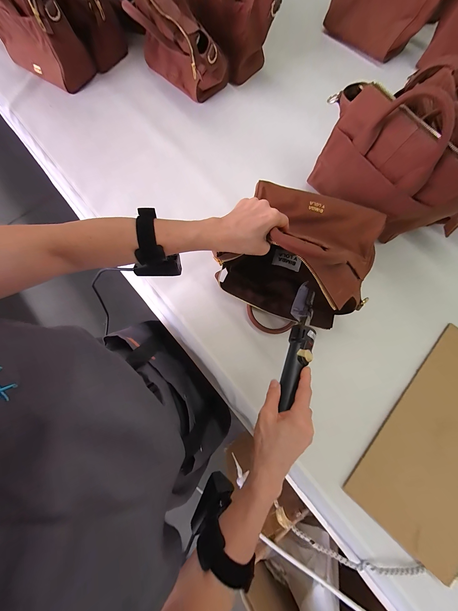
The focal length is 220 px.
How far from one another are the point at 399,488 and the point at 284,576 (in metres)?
0.58

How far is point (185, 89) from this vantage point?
61.9 cm

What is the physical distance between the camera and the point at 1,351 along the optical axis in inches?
6.29

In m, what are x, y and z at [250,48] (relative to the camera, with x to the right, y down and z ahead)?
(0.055, -0.696, 0.582)

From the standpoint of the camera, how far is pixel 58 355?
19.5 centimetres

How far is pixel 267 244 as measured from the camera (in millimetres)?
318

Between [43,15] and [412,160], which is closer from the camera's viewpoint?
[412,160]

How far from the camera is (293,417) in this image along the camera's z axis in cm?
27.6

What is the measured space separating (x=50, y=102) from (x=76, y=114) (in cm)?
11.4

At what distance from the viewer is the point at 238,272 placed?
451 mm

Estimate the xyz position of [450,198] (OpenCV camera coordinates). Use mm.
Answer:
(347, -170, 363)

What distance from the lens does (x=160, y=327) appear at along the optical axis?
2.162 feet

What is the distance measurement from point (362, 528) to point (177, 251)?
539mm

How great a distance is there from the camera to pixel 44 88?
634mm

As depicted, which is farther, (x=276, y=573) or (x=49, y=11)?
(x=276, y=573)

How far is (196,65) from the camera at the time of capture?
0.51 meters

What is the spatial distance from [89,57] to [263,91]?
51.3 cm

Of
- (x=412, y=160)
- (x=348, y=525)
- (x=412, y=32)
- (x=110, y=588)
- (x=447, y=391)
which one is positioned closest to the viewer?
(x=110, y=588)

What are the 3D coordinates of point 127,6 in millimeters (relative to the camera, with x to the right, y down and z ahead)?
(-223, -649, 451)

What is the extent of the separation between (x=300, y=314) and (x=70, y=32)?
2.976ft

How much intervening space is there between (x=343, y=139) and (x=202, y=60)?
404 millimetres

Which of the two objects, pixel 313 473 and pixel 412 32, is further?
pixel 412 32

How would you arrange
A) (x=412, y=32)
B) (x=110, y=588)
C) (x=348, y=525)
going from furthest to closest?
(x=412, y=32), (x=348, y=525), (x=110, y=588)
